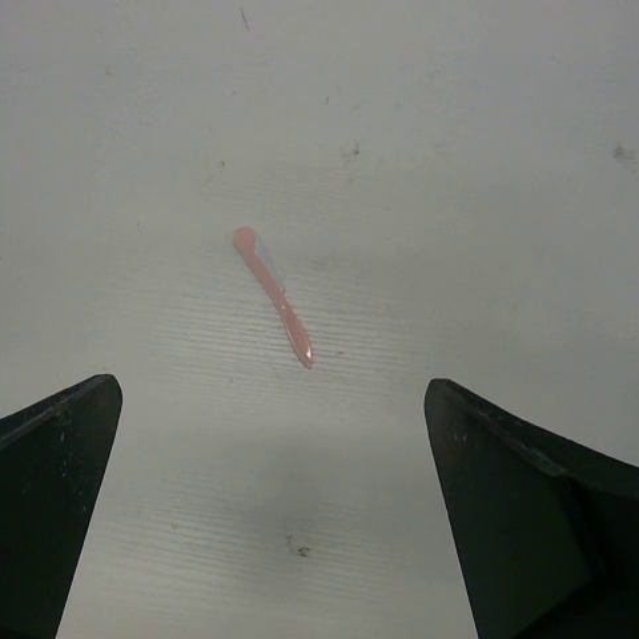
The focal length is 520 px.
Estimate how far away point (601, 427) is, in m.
0.341
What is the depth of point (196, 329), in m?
0.350
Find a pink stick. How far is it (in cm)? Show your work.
Position in the image: (273, 296)
Edges: (240, 229), (313, 360)
Apparent size = sqrt((313 - 240)^2 + (360 - 229)^2) = 150 px
True size ≈ 10.3 cm
Distance = focal length * true size / apparent size = 520 * 10.3 / 150 = 35.7 cm
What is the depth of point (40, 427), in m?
0.103
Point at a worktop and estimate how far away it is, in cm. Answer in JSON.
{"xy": [510, 160], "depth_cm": 36.7}
